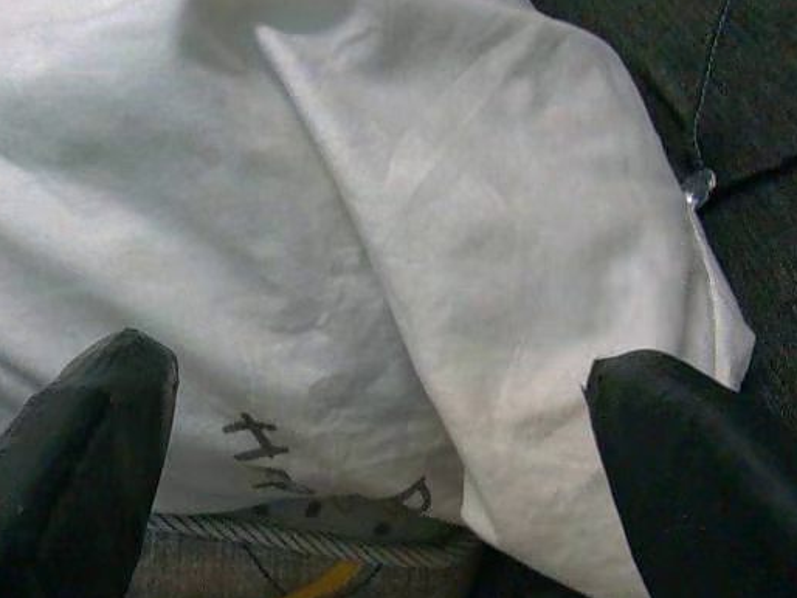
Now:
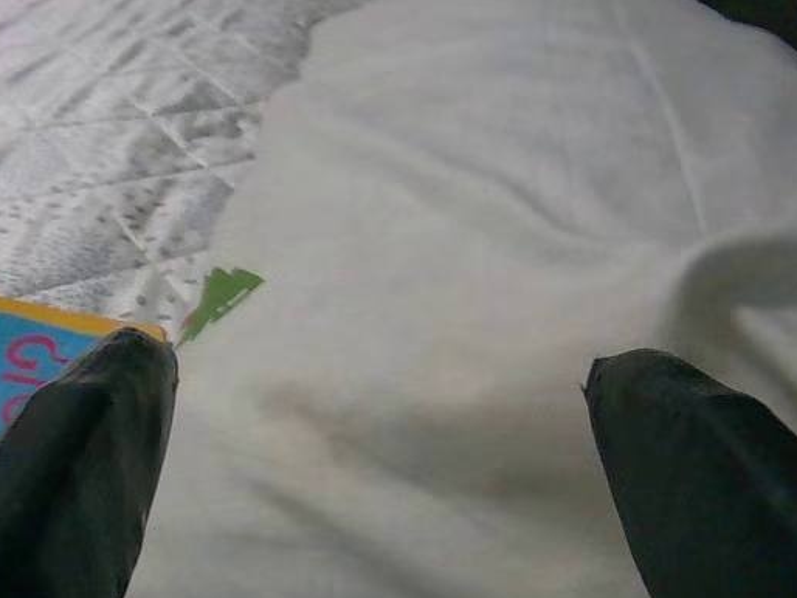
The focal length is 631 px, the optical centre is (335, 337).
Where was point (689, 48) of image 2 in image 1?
out of view
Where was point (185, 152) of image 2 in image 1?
out of view
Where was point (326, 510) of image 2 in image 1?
out of view
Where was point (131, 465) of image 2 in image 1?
on the gripper
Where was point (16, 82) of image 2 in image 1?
out of view
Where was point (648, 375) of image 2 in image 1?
on the gripper
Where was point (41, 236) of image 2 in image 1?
out of view
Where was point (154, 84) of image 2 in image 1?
out of view
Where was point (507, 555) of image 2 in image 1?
[64, 209]
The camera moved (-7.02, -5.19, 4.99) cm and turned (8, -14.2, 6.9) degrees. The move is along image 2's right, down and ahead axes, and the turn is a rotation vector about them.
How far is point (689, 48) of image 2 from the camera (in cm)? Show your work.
Match in image 1: out of view, so can't triangulate
Depth ≈ 25.8 cm
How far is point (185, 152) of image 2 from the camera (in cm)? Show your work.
Match in image 1: out of view, so can't triangulate
Depth ≈ 51.8 cm
